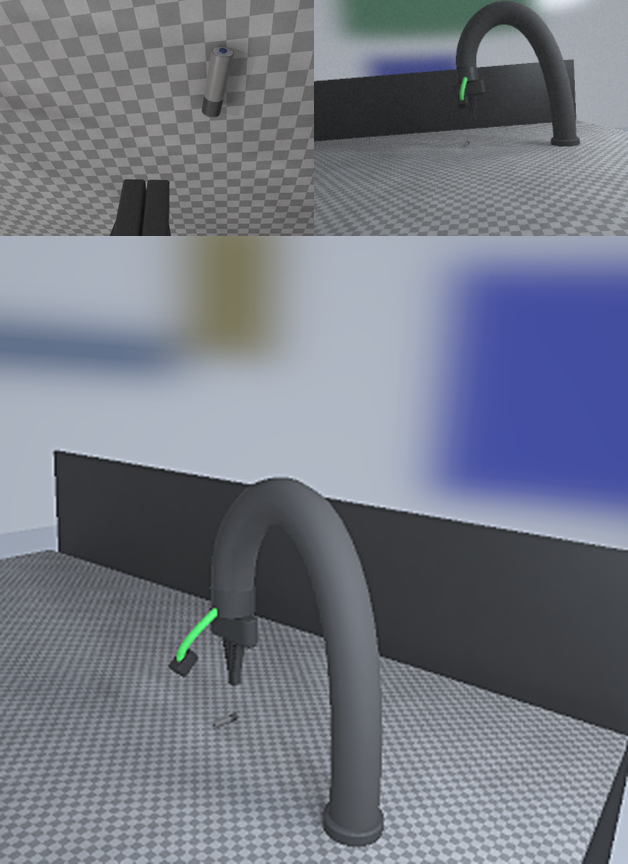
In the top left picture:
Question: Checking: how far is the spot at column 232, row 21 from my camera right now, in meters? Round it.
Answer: The spot at column 232, row 21 sits about 0.15 meters away.

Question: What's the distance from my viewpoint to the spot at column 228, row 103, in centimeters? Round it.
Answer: It's 19 centimeters away.

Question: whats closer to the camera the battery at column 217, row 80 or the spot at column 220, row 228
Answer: The battery at column 217, row 80, by the look of it.

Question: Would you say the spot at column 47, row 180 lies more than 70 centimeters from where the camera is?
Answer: no

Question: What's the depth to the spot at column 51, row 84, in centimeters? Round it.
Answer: 20 centimeters or so.

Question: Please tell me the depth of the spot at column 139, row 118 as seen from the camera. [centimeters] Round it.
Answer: It's about 21 centimeters away.

